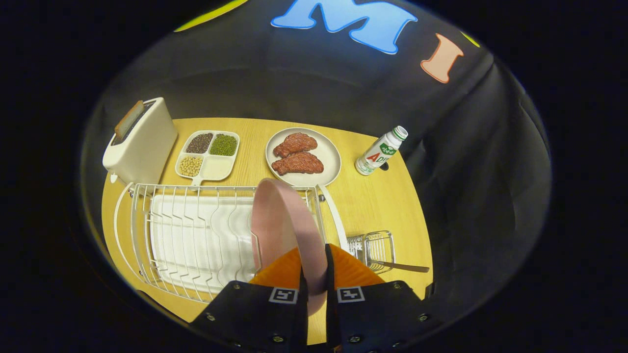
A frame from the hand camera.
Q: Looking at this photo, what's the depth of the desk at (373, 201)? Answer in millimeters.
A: 438
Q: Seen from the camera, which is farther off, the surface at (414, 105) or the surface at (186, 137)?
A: surface at (414, 105)
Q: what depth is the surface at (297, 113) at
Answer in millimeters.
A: 479
